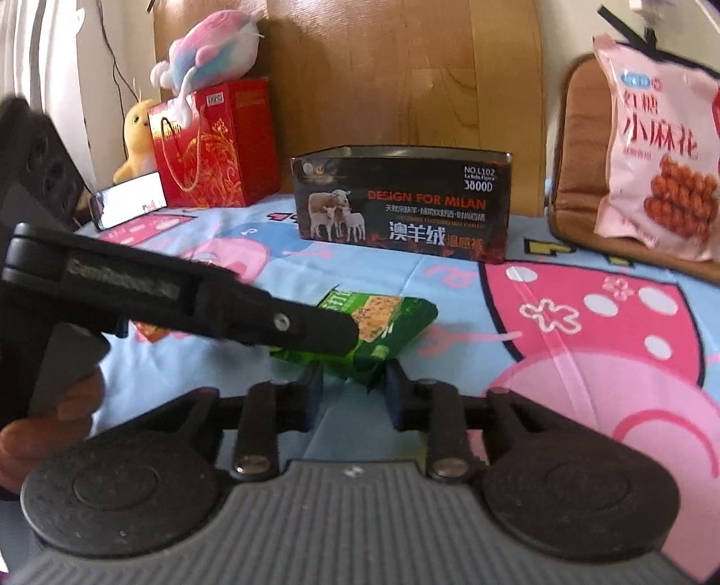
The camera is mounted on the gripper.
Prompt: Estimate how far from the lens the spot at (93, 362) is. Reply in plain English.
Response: The z-distance from the camera to the spot at (93, 362) is 11.4 cm.

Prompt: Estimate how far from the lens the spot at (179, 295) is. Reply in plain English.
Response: The z-distance from the camera to the spot at (179, 295) is 6.9 cm.

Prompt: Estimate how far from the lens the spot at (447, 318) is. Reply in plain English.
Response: The z-distance from the camera to the spot at (447, 318) is 20.4 cm.

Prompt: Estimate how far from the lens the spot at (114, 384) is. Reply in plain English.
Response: The z-distance from the camera to the spot at (114, 384) is 17.2 cm.

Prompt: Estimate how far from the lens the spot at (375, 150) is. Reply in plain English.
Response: The z-distance from the camera to the spot at (375, 150) is 37.6 cm.

